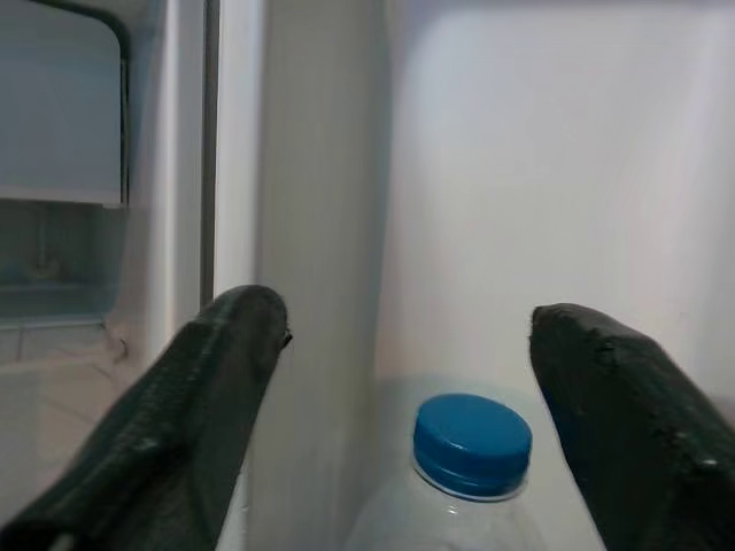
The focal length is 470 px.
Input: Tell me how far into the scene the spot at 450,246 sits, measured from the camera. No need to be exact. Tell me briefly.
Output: 18 cm from the camera.
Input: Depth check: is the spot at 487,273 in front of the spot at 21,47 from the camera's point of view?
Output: yep
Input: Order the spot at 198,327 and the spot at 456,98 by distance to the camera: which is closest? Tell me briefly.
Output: Should be the spot at 198,327.
